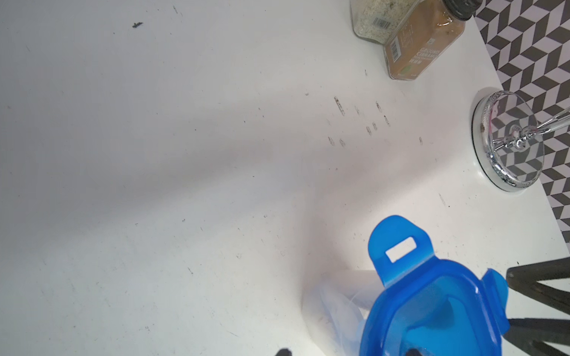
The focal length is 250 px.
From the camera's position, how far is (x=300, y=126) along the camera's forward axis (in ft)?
0.903

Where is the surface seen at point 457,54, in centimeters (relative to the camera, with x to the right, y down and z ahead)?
(26.6, -18.0, 37.1)

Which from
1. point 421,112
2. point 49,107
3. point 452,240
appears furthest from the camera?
point 421,112

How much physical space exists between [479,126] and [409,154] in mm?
138

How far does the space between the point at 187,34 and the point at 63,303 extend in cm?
22.2

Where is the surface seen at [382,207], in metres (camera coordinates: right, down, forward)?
(0.114, 0.032, 0.276)

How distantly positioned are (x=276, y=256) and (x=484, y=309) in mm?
169

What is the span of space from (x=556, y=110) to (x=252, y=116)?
525 mm

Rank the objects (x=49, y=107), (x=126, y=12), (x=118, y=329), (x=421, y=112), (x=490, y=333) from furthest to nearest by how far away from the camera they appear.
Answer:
(x=421, y=112) → (x=126, y=12) → (x=49, y=107) → (x=118, y=329) → (x=490, y=333)

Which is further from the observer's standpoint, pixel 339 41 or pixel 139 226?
pixel 339 41

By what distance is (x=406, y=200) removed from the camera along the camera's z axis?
0.939ft

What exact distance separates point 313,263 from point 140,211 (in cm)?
14.8

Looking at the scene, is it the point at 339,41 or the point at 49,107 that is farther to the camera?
the point at 339,41

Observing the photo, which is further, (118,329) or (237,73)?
(237,73)

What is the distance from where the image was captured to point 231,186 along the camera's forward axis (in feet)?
0.799

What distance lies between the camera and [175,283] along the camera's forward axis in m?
0.214

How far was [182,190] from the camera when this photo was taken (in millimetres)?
234

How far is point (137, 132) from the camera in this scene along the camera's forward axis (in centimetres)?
23.8

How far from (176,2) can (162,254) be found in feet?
0.692

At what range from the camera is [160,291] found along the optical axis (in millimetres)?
211

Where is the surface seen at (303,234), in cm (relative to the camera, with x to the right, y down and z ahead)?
(2.0, 5.3, 24.7)

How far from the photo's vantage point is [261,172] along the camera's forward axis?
9.97 inches

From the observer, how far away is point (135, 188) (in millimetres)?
227
